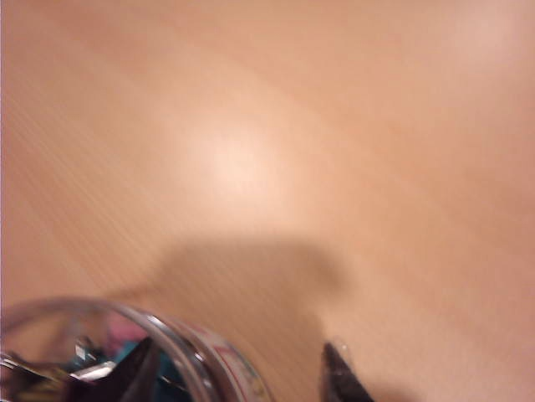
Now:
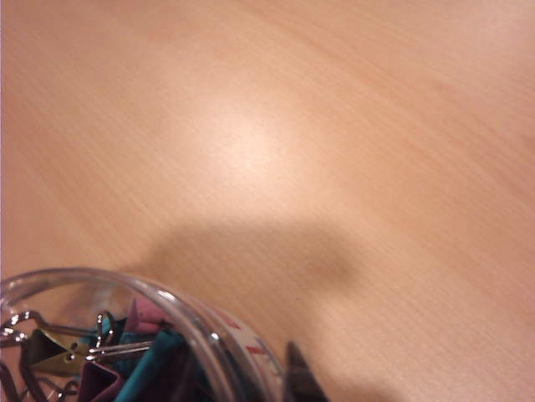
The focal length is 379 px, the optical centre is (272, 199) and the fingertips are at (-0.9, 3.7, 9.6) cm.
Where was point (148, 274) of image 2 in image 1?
[132, 297]
